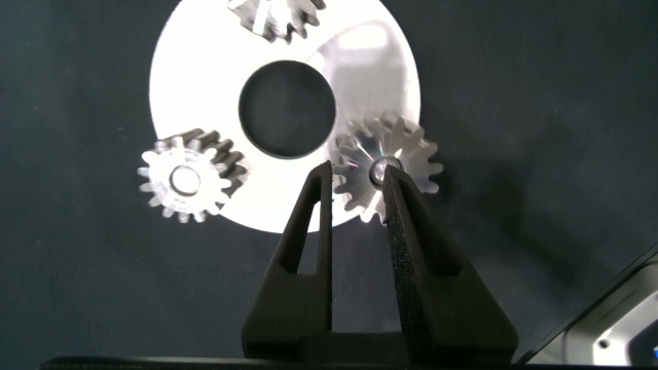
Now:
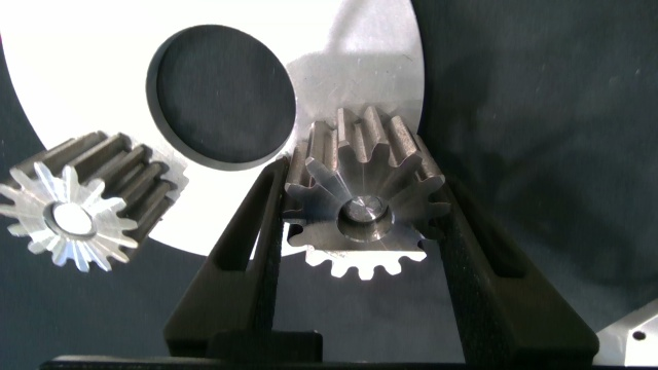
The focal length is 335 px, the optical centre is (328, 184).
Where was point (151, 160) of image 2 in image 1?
[232, 150]
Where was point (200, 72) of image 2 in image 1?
[273, 93]
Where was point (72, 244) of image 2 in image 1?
[180, 199]
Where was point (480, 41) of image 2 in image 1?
[454, 84]
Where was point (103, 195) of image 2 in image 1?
[212, 161]
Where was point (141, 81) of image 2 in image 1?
[235, 95]
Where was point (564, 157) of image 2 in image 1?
[517, 167]
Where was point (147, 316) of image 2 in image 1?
[193, 290]
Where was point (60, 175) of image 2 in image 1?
[187, 145]
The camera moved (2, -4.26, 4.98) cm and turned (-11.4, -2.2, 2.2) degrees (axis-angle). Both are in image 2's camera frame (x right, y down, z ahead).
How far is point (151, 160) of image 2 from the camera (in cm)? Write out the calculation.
Match in image 1: (232, 150)
Lens distortion: small
Without the rotation = (232, 150) rotated by (11.4, 2.2, -2.2) degrees = (240, 85)
Disparity in x = 240 - 151 = 89 px
Pixels from centre = 240 - 328 = -88 px
Depth = (focal length * move right - pixels from centre * move ahead) / disparity = (335 * 2 - (-88) * 4.98) / 89 = (670 - (-438.24)) / 89 = 1108.24 / 89 = 12.5 cm
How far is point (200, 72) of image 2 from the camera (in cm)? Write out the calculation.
Match in image 1: (273, 93)
Lens distortion: small
Without the rotation = (273, 93) rotated by (11.4, 2.2, -2.2) degrees = (277, 19)
Disparity in x = 277 - 200 = 77 px
Pixels from centre = 277 - 328 = -51 px
Depth = (focal length * move right - pixels from centre * move ahead) / disparity = (335 * 2 - (-51) * 4.98) / 77 = (670 - (-253.98)) / 77 = 923.98 / 77 = 12.0 cm
